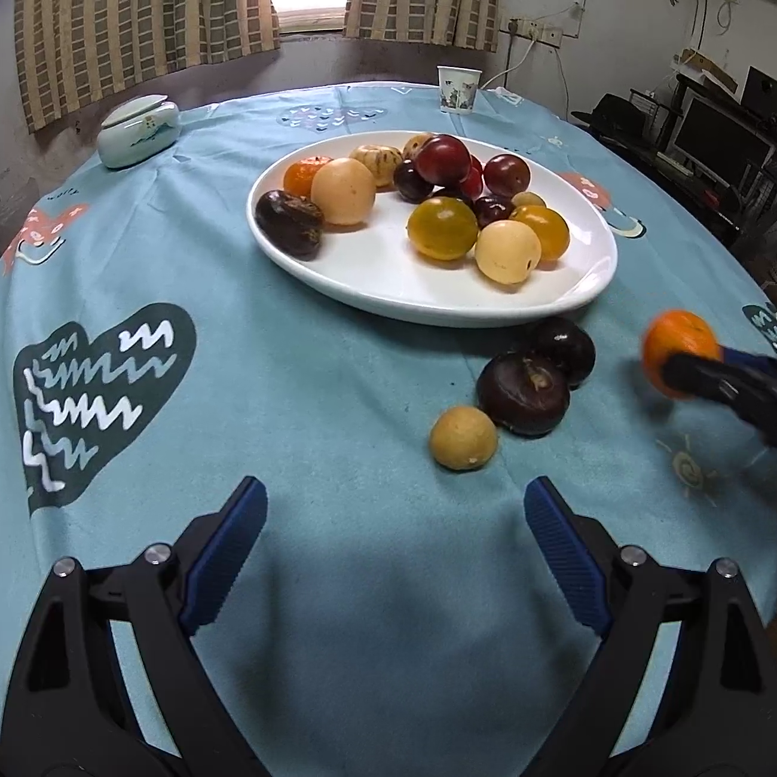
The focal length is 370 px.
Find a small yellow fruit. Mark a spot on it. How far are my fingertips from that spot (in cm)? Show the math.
Where the fingertips would meet: pixel (393, 475), depth ≈ 13.1 cm
Small yellow fruit: pixel (463, 438), depth ≈ 13.5 cm
Ahead = object depth - fingertip depth = 13.5 - 13.1 = 0.4 cm
Right of the fingertips ≈ 2.6 cm
Down from the fingertips ≈ -1.3 cm
Straight-line distance = √(ahead² + right² + down²) = √(0.4² + 2.6² + (-1.3)²) = 2.9 cm
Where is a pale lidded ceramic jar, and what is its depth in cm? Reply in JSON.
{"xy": [137, 131], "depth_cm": 31.8}
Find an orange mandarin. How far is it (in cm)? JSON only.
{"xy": [678, 331], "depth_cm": 13.4}
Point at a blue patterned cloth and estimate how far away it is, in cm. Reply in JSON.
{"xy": [275, 419], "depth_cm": 15.4}
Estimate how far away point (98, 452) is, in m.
0.13
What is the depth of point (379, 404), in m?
0.16
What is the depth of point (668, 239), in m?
0.29
